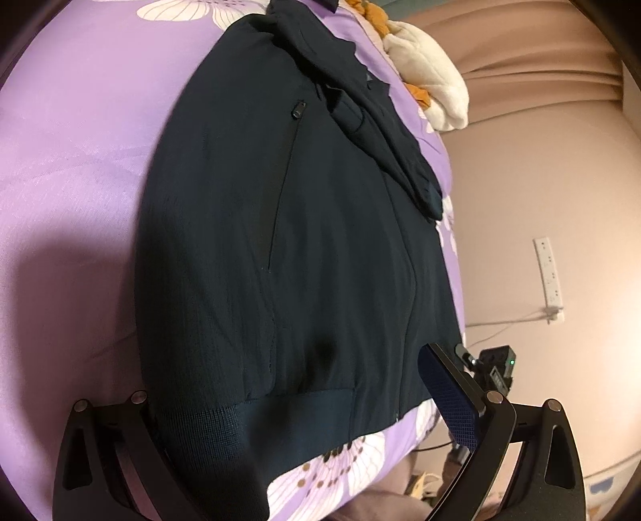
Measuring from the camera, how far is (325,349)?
14.4cm

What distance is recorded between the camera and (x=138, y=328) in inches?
2.81

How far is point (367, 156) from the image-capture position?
0.910 feet

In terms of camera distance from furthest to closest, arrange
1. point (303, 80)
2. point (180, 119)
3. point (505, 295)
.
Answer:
point (505, 295) → point (303, 80) → point (180, 119)

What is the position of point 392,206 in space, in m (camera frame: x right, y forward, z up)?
(0.091, 0.291, 0.086)

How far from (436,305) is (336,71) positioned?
14.33 inches

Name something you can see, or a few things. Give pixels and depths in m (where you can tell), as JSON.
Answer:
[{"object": "plush toy", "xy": [429, 88], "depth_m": 0.578}, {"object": "dark navy jacket", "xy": [305, 249], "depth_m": 0.148}, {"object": "purple floral bed", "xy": [80, 160]}]

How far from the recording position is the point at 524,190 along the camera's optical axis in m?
0.91

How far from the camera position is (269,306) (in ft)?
0.39

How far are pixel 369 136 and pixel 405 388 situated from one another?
291 millimetres

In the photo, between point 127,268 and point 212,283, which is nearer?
point 127,268

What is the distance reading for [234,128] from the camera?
4.71 inches

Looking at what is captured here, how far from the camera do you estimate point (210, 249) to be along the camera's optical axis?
0.10 m

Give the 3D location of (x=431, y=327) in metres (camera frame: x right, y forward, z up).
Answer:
(0.158, 0.319, -0.075)

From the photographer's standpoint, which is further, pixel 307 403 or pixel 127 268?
pixel 307 403

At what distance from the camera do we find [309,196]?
0.16 m

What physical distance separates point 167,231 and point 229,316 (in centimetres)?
4.4

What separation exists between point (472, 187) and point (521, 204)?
0.31 m
